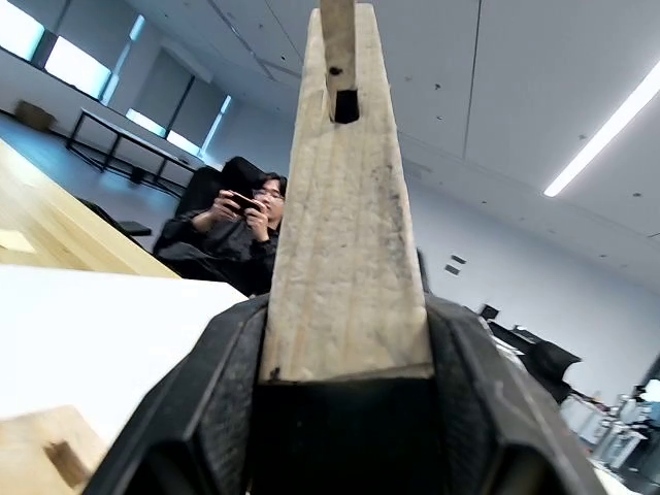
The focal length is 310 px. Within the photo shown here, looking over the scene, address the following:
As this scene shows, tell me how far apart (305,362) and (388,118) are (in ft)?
0.285

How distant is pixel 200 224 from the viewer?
46.21 inches

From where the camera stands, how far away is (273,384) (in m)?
0.072

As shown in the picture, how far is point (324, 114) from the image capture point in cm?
11.2

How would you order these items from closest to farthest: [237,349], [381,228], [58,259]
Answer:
1. [237,349]
2. [381,228]
3. [58,259]

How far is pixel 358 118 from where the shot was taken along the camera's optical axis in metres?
0.110

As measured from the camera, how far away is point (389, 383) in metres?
0.070

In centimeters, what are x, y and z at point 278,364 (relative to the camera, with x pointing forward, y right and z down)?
(7.2, -1.4, 2.2)

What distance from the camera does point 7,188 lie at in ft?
1.914

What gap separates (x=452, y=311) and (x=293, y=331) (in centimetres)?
3.8

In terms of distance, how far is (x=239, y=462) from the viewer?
0.205 feet

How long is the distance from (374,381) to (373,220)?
4.4 centimetres

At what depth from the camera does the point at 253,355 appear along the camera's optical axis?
0.071m

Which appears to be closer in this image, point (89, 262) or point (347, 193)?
point (347, 193)

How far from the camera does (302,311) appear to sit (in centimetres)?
7.8

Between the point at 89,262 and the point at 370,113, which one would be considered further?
the point at 89,262

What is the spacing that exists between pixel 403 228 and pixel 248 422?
0.061 m

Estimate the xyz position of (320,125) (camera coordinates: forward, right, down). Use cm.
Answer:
(11.0, -0.7, -5.2)

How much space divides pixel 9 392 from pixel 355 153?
0.323 metres

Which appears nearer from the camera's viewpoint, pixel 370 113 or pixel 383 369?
pixel 383 369

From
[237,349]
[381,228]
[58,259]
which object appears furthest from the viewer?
[58,259]

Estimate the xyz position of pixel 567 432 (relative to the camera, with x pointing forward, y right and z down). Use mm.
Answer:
(50, 37, 26)
